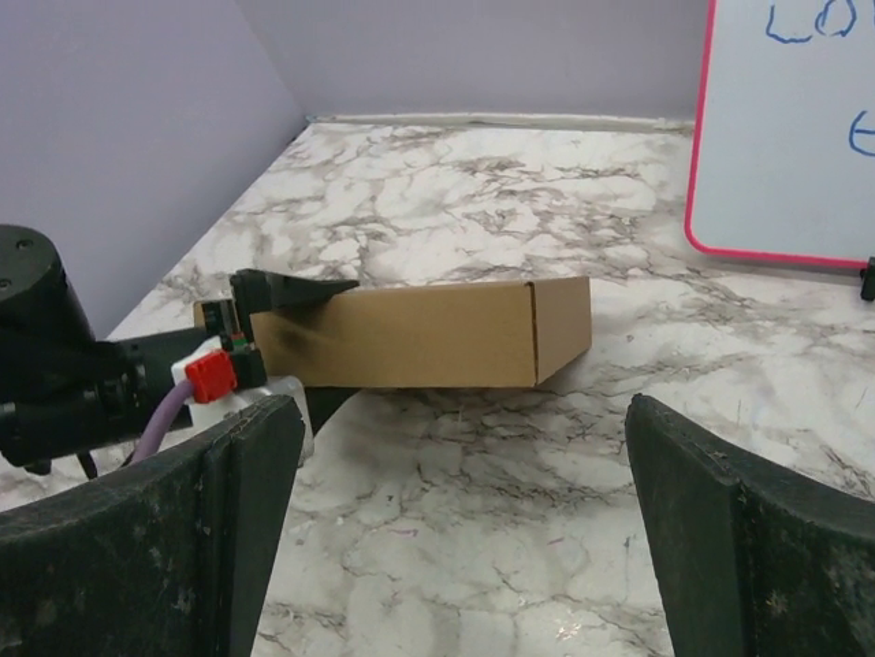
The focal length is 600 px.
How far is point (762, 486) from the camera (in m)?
0.09
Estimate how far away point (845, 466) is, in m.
0.40
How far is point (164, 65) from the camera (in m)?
0.82
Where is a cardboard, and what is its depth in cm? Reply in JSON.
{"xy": [472, 334], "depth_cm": 35.2}
